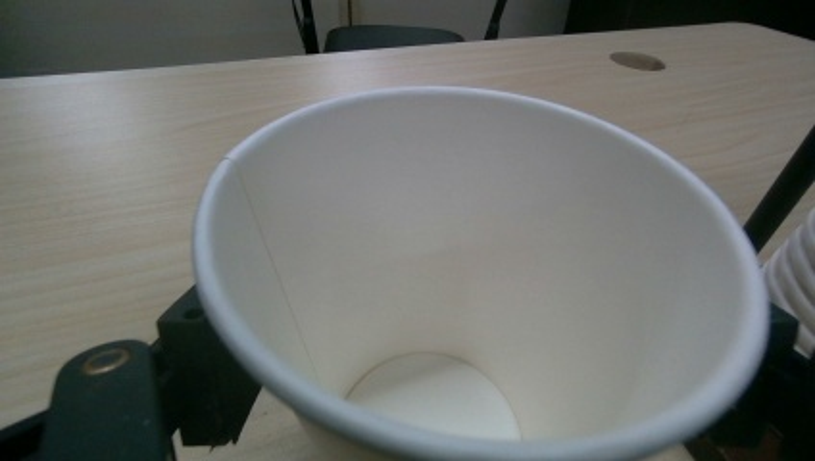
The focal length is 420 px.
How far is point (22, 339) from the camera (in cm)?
14.2
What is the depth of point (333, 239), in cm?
9.7
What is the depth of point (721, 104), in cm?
31.9
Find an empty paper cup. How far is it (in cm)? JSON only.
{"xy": [481, 279], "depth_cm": 11.4}
